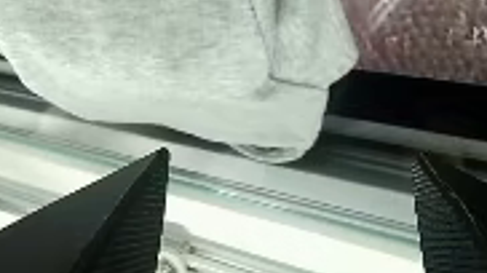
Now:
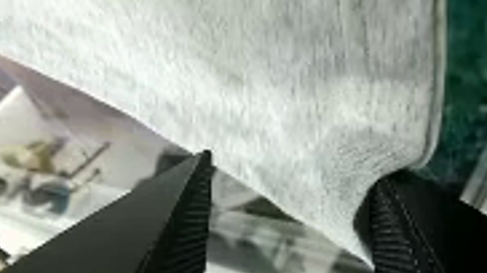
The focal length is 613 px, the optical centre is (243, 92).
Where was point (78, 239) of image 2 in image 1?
on the gripper
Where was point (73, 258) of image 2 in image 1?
on the gripper
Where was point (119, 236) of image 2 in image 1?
on the gripper
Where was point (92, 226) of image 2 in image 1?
on the gripper
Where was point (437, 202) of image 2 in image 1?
on the gripper
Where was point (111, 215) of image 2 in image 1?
on the gripper
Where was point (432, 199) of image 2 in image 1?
on the gripper
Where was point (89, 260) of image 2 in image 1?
on the gripper
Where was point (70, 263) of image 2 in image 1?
on the gripper
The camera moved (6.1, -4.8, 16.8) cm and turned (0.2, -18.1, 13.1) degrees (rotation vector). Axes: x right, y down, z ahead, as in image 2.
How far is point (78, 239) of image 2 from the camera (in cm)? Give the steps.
Match in image 1: it moves with the camera, so can't triangulate
Depth ≈ 11.8 cm
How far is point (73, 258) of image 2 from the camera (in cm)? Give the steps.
Match in image 1: it moves with the camera, so can't triangulate
Depth ≈ 11.0 cm
